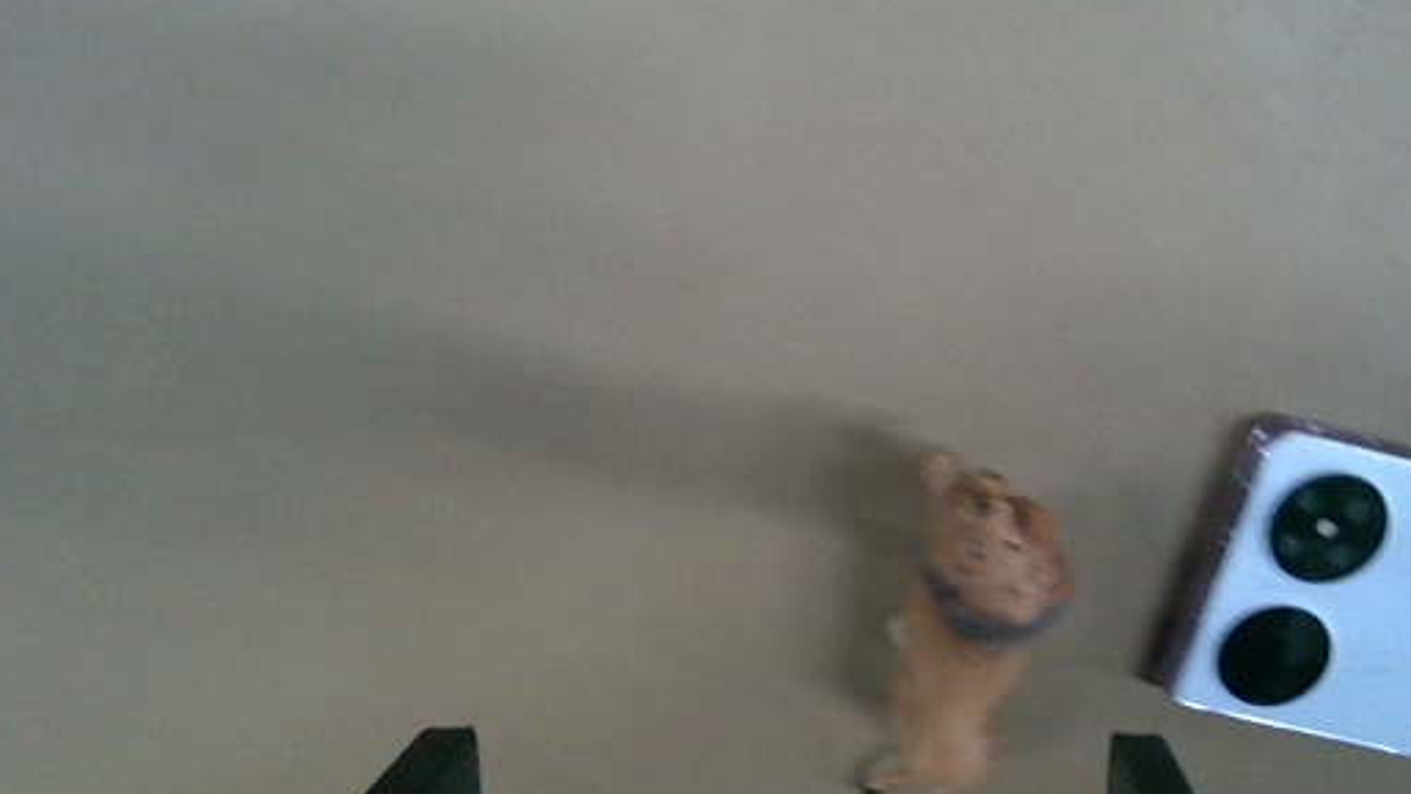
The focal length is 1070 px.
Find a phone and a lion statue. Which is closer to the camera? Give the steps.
Phone: pixel (1346, 588), depth: about 28.4 cm
Lion statue: pixel (965, 618), depth: about 22.9 cm
Depths: 22.9 < 28.4
Closer: lion statue
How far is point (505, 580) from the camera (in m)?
0.308
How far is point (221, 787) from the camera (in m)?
0.333
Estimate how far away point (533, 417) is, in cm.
29.3
